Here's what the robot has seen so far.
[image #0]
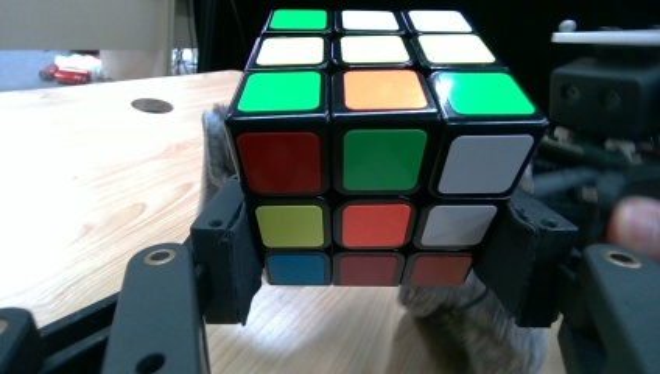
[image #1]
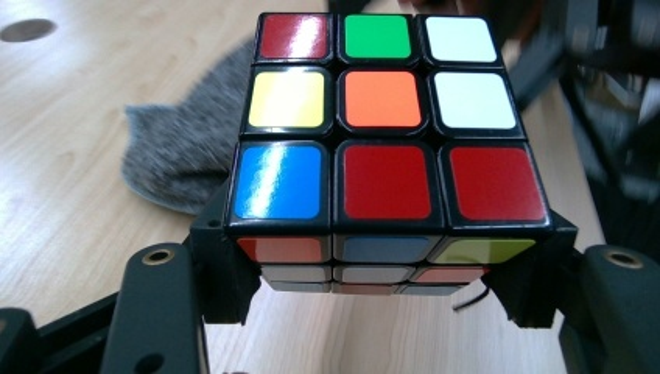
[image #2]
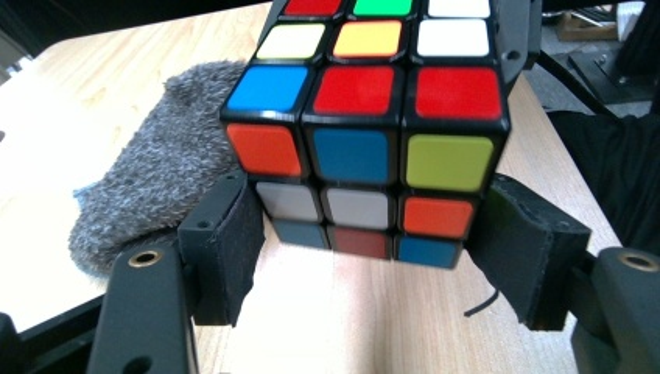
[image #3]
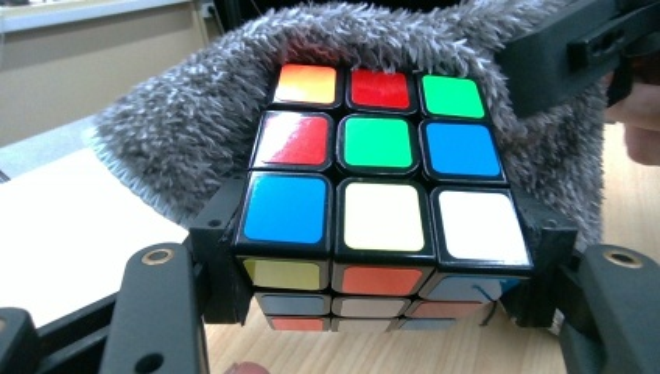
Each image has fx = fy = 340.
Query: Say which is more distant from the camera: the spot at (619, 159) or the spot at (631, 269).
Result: the spot at (619, 159)
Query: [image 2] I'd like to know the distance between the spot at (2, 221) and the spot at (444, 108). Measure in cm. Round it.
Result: 34 cm
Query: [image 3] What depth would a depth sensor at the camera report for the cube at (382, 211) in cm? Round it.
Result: 7 cm
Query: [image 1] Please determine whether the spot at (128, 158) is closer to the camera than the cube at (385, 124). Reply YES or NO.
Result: NO
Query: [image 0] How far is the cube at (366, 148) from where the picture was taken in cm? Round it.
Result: 7 cm
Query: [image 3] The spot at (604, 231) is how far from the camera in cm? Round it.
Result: 25 cm
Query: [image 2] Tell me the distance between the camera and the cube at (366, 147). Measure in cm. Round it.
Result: 7 cm
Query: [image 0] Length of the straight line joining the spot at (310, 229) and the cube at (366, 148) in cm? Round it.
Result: 3 cm
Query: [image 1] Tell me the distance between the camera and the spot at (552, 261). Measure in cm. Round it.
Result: 7 cm
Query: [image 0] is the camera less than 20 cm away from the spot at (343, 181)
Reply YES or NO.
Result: YES
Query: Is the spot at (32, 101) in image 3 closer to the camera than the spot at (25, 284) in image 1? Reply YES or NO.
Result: NO
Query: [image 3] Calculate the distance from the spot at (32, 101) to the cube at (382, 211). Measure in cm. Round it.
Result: 162 cm
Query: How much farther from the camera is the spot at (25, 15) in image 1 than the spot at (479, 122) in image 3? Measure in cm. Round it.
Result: 27 cm
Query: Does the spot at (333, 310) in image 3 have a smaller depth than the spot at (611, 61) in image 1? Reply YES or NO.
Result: YES
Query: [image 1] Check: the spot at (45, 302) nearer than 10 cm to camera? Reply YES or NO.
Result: NO
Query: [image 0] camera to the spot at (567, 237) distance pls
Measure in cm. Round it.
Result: 7 cm
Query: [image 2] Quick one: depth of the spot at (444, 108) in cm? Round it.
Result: 6 cm
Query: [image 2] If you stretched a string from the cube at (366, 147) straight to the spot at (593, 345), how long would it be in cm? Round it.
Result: 6 cm
